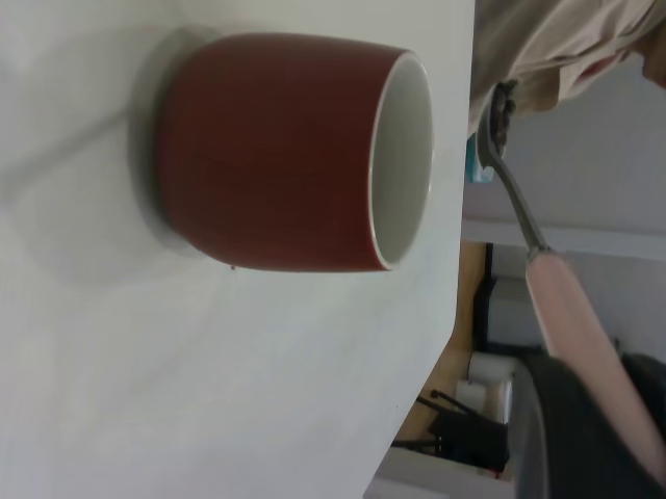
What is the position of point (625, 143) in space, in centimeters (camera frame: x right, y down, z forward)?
(65.5, -26.0, 147.5)

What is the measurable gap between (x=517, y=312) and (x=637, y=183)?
7.932ft

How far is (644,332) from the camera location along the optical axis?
3.082m

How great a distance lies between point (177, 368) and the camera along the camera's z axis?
10.76 inches

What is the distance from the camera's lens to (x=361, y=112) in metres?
0.200

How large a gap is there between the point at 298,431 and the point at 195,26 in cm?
25.1

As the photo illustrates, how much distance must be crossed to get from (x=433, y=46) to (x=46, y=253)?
0.452 metres

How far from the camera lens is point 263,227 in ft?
0.726

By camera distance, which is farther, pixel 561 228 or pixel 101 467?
pixel 561 228

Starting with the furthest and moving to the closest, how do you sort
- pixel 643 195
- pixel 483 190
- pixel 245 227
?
pixel 483 190, pixel 643 195, pixel 245 227

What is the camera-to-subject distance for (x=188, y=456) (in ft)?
0.953

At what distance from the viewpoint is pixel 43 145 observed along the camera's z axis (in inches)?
7.69

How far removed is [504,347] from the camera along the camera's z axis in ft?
12.795

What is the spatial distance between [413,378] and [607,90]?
108.4 centimetres

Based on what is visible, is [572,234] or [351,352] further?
[572,234]

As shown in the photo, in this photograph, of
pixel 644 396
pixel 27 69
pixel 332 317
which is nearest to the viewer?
pixel 644 396

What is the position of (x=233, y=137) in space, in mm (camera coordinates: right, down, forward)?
(-36, -41, 217)

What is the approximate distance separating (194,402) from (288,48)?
6.31 inches

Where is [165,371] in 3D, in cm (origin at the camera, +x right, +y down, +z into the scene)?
(-7.2, 4.8, 26.6)

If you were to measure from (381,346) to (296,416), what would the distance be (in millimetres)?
165

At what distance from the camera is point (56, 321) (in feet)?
0.686

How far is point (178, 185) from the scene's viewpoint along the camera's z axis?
0.756ft

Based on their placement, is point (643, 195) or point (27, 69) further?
point (643, 195)
